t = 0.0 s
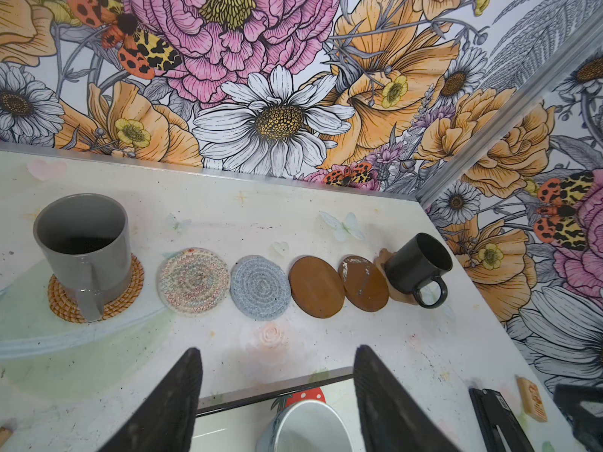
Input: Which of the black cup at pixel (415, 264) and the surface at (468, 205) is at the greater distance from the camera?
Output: surface at (468, 205)
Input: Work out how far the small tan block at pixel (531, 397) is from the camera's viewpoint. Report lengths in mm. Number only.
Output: 523
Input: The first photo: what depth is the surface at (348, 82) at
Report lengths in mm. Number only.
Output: 512
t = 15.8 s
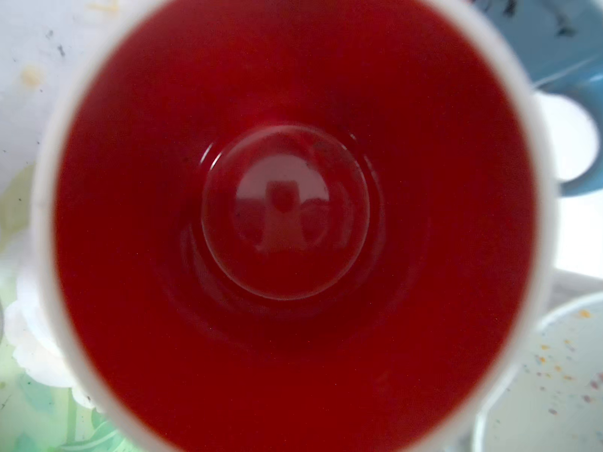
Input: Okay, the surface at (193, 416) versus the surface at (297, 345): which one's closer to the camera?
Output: surface at (193, 416)
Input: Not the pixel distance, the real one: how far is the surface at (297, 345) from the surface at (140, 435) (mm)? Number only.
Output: 53
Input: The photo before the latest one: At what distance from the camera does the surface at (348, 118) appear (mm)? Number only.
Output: 576
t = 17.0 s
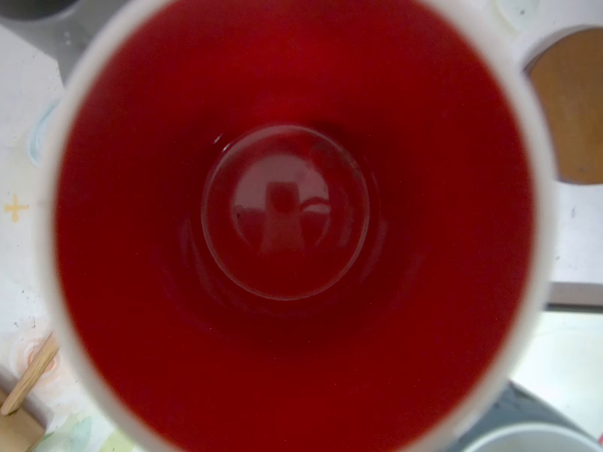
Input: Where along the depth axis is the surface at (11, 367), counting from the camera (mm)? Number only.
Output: 216
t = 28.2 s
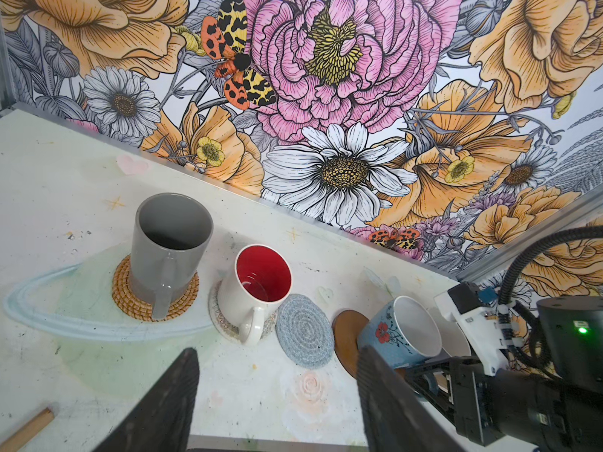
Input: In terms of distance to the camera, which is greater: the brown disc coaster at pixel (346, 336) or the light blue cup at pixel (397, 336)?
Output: brown disc coaster
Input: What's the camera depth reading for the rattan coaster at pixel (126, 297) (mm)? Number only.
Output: 300
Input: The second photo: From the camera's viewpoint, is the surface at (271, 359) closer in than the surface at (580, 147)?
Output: yep
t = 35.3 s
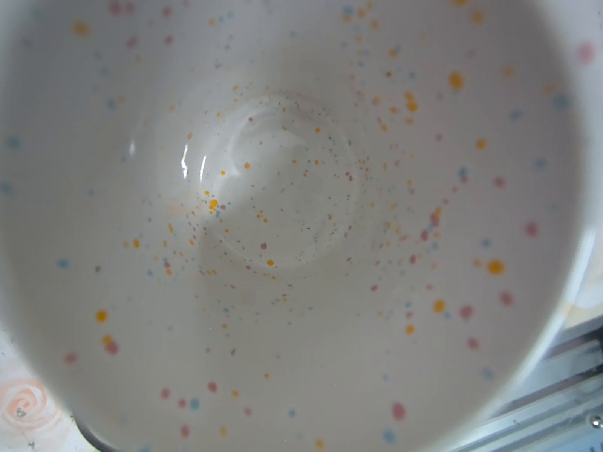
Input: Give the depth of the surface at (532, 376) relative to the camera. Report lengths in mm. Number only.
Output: 246
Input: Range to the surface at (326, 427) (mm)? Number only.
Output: 61
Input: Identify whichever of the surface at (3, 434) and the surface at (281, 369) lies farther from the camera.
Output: surface at (3, 434)
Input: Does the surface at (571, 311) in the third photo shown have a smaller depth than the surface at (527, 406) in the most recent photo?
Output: yep
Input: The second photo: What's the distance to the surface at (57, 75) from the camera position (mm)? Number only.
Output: 141
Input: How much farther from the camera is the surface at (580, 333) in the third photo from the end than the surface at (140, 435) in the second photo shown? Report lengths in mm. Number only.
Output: 177
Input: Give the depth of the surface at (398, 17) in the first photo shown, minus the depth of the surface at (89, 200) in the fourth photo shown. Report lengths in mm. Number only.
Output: 98
